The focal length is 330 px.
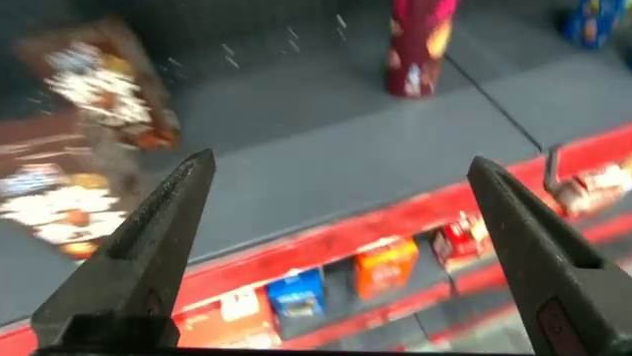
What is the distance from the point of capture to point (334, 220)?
1.043 feet

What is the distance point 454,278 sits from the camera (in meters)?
0.686

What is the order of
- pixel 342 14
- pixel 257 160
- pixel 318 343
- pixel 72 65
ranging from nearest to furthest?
pixel 72 65 < pixel 257 160 < pixel 342 14 < pixel 318 343

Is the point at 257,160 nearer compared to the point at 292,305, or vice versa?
the point at 257,160

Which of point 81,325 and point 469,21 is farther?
point 469,21

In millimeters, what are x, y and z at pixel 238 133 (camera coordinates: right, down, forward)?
(-93, -52, 393)

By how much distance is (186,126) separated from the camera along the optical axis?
1.322 feet

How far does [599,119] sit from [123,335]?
45.9cm

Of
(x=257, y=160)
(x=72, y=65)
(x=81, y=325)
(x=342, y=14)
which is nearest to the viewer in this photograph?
(x=81, y=325)

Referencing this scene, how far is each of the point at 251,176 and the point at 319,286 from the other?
0.942 ft

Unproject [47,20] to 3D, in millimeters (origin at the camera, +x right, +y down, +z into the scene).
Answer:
(-292, -171, 357)

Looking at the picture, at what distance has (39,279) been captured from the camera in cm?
30.5

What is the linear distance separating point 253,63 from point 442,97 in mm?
251

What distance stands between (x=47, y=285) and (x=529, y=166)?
18.94 inches

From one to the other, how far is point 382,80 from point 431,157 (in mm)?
129

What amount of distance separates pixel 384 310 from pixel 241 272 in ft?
1.500

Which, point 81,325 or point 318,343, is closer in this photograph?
point 81,325

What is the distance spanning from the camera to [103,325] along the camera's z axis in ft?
0.207

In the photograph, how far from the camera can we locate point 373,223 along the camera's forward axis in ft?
1.062

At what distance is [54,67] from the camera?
288mm

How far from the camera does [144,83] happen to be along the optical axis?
32.9 cm

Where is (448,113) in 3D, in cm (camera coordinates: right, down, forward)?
(15.1, -7.4, 38.0)

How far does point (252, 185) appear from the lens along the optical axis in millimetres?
352
